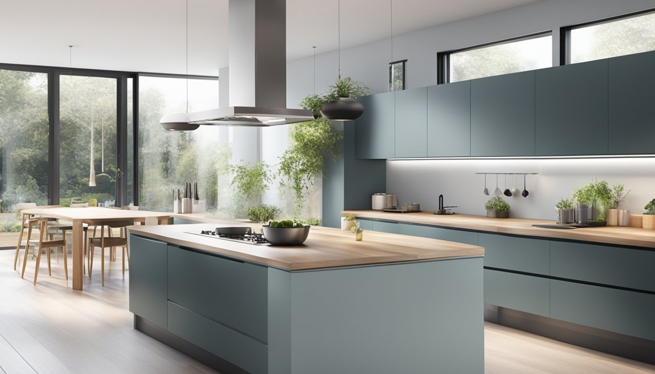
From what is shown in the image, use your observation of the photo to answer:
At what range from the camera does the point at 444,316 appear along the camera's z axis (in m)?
3.79

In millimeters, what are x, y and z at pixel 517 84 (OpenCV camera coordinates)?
(1686, -914, 5899)

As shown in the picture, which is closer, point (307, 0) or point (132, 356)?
point (132, 356)

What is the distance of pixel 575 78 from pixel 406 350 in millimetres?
2958

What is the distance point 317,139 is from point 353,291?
4230mm

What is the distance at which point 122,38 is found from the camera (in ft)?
25.8

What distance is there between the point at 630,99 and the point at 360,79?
3.84 m

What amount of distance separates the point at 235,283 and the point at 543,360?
2.31m

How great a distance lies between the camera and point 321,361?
136 inches

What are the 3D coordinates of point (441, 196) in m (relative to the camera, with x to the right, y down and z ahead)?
(1.21, 0.10, 7.07)

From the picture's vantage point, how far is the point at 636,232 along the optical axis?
16.4 ft

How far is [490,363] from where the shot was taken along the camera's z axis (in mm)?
4653

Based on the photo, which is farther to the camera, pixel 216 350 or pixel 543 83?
pixel 543 83

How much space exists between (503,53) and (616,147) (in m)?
1.97

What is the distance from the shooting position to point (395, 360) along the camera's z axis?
3642 mm

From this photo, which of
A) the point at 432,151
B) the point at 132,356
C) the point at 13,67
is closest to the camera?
the point at 132,356

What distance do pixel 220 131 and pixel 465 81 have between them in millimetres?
5452

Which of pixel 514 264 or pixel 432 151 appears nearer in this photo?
pixel 514 264

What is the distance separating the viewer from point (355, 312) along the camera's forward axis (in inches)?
140

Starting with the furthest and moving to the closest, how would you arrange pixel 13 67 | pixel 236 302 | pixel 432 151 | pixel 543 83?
pixel 13 67 → pixel 432 151 → pixel 543 83 → pixel 236 302

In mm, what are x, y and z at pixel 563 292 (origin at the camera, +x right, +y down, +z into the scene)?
(1815, 815, 5175)

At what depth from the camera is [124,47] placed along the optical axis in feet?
27.8

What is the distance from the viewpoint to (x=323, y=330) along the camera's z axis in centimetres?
346
